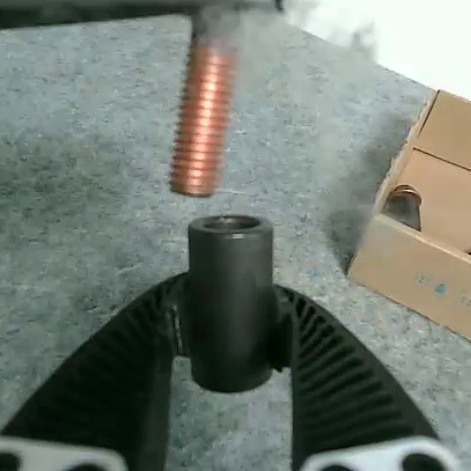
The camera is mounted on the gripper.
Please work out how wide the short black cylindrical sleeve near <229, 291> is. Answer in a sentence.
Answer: Side to side, the width of the short black cylindrical sleeve near <229, 291> is about 0.9 inches.
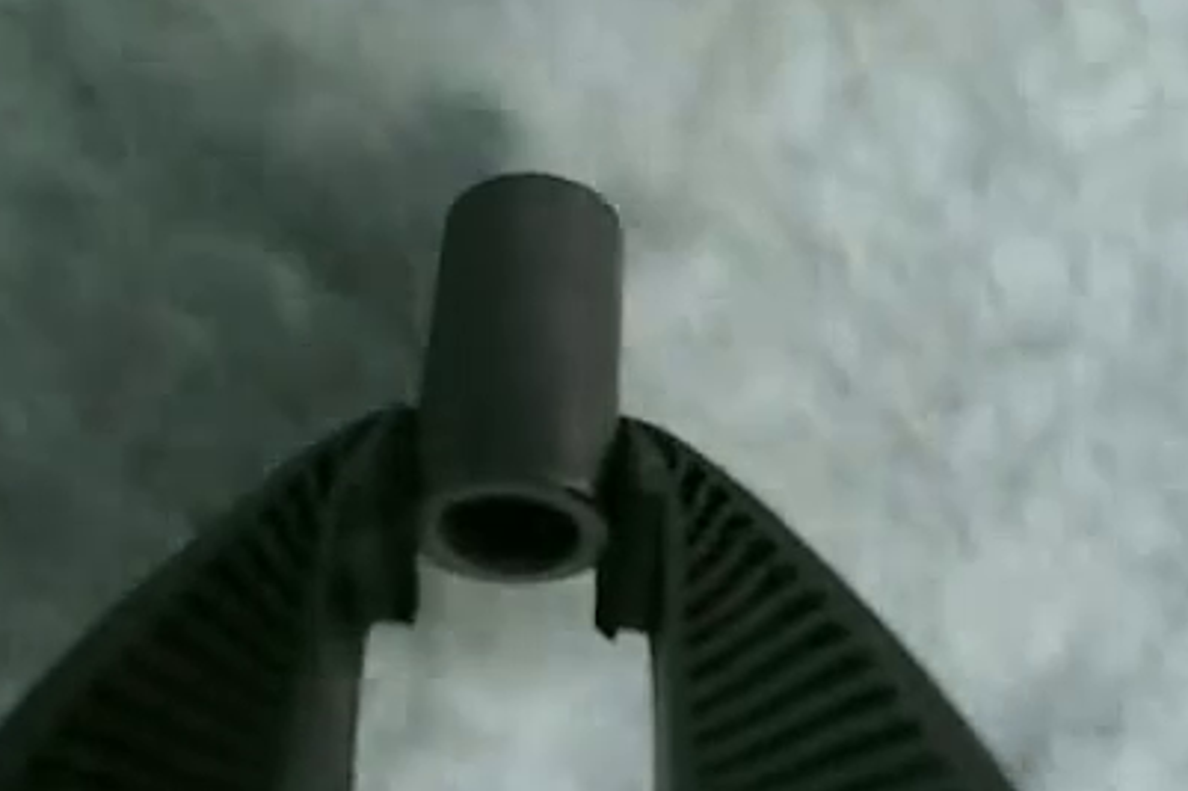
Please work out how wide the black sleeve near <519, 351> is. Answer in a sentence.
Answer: Side to side, the width of the black sleeve near <519, 351> is about 0.7 inches.
